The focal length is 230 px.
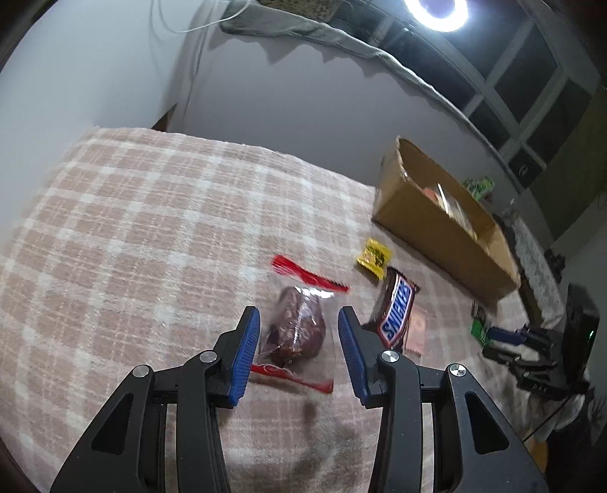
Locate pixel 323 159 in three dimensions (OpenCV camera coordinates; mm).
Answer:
(78, -296, 707)

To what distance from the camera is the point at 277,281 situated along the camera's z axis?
6.26 inches

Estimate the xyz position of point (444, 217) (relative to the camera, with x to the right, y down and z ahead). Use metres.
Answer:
(0.148, -0.035, 0.204)

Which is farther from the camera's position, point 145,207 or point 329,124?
point 329,124

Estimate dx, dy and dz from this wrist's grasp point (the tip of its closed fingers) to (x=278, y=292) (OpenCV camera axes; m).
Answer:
(-0.014, -0.008, 0.024)

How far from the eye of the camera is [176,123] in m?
0.542

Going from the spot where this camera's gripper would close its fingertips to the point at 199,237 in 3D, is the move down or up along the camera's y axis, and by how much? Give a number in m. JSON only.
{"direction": "up", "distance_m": 0.045}

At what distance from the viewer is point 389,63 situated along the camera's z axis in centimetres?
44.0

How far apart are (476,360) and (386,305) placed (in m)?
0.169

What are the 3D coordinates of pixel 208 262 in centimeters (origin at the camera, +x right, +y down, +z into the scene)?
(-6.0, 0.7, 14.6)

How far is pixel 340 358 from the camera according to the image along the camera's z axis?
142 mm

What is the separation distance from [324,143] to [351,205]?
49.7cm

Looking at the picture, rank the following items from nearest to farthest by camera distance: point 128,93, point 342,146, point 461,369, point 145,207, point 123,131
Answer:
1. point 461,369
2. point 145,207
3. point 123,131
4. point 128,93
5. point 342,146

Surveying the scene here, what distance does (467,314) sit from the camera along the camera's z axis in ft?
0.758

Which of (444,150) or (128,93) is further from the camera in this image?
(444,150)

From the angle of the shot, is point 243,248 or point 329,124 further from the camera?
point 329,124

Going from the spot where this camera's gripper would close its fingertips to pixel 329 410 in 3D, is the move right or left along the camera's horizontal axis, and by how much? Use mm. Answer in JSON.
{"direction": "right", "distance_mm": 18}

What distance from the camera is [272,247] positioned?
17.4 cm

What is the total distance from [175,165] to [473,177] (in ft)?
3.556

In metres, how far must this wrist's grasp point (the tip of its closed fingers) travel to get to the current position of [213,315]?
0.051

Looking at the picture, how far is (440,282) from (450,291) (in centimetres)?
2.1

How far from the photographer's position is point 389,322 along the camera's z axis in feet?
0.503

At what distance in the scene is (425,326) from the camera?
0.191m

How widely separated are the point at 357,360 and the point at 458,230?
20.5 centimetres

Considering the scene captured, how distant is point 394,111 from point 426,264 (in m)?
0.560

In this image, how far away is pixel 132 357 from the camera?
93 mm

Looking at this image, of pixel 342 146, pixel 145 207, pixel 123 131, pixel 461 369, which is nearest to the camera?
pixel 461 369
